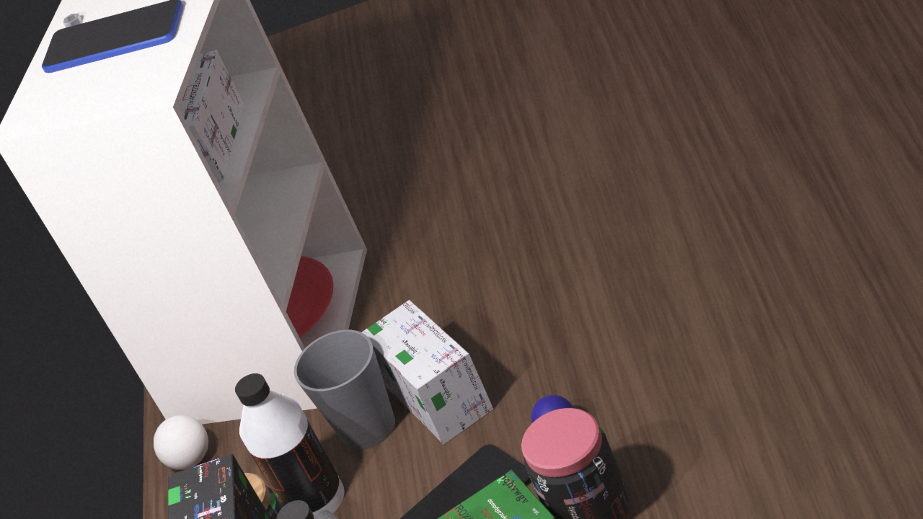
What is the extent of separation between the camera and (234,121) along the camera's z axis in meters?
1.782

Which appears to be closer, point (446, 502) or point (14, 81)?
point (446, 502)

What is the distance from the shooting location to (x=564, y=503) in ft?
5.145

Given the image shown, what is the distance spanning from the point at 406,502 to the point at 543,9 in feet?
2.680

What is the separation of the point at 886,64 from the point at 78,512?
159.1 cm

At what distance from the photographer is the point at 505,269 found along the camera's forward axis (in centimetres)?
192.3

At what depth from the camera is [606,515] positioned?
1.586m

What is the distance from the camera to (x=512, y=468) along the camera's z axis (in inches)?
66.51

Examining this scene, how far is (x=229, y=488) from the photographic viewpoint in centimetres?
135.3

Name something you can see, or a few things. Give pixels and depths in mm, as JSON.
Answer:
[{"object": "ball", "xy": [180, 442], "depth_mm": 1809}, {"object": "phone", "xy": [112, 36], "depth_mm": 1714}]

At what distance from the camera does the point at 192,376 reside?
1842 millimetres

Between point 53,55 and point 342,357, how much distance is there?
0.415 m

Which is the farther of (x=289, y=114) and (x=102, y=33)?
(x=289, y=114)

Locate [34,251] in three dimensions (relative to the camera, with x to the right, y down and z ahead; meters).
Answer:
(-0.856, -0.015, 3.534)

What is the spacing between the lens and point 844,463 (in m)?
1.577

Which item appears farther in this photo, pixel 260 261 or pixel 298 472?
pixel 260 261

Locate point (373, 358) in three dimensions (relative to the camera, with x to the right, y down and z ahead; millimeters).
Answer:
(-86, 98, 1735)

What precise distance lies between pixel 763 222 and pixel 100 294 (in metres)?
0.689
